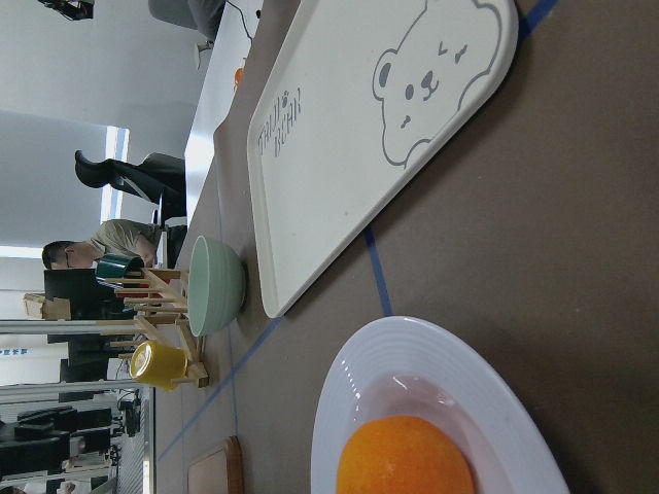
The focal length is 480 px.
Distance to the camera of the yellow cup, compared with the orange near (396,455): farther.
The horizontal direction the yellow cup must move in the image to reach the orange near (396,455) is right.
